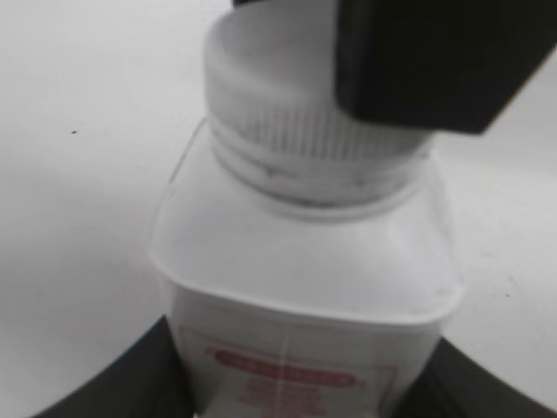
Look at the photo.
From where the picture was taken, pixel (105, 142) is about 20.3 cm away.
Pixel (63, 282) lies at roughly 15.6 cm from the camera.
In this image, the depth of pixel (463, 387) is roughly 7.3 cm.
